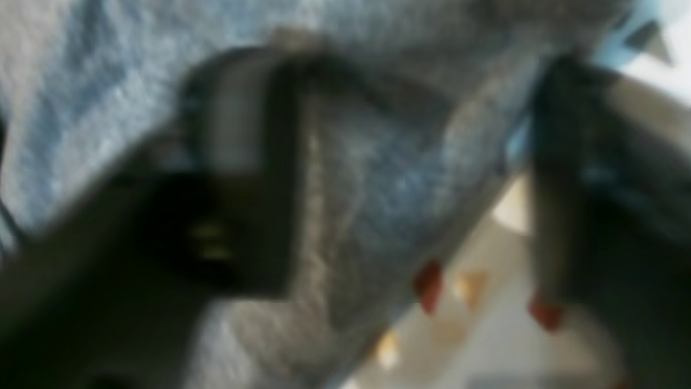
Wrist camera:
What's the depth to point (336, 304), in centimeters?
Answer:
11.5 cm
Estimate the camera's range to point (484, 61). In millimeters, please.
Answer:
97 mm
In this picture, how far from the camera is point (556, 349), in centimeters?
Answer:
10.6 cm
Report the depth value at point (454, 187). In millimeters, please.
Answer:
100 mm
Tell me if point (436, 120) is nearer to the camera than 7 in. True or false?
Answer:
True
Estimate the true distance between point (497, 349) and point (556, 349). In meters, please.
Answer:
0.011 m
